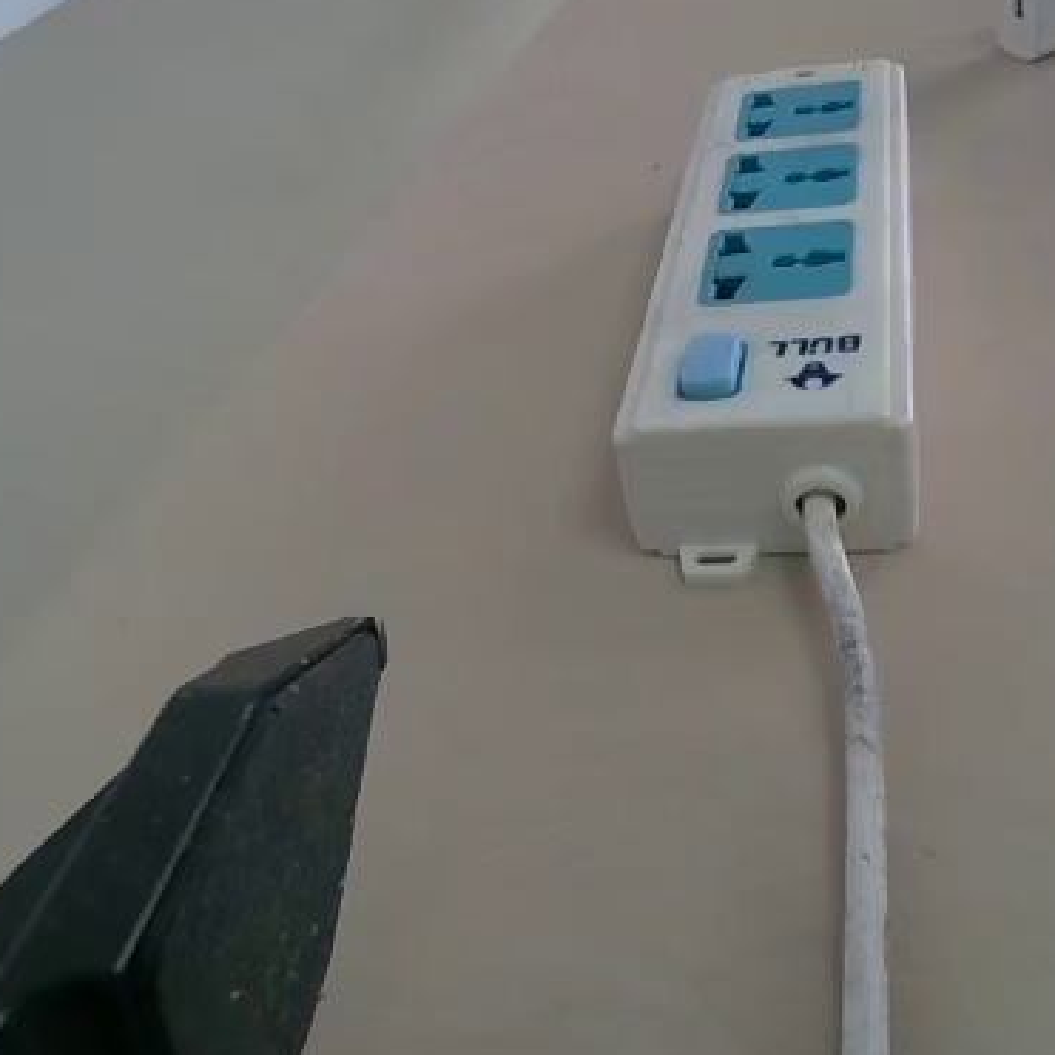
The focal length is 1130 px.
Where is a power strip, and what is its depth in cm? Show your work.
Position in the image: (769, 385)
Edges: (643, 325), (910, 318)
Apparent span = √((910 - 643)² + (325 - 318)²) = 267 px
Physical span ≈ 5.4 cm
Distance = focal length × physical span / apparent span = 1130 × 5.4 / 267 = 22.9 cm
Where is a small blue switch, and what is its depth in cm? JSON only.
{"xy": [712, 365], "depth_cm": 21.2}
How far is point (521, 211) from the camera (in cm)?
35.9
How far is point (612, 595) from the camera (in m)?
0.225
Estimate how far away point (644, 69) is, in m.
0.428
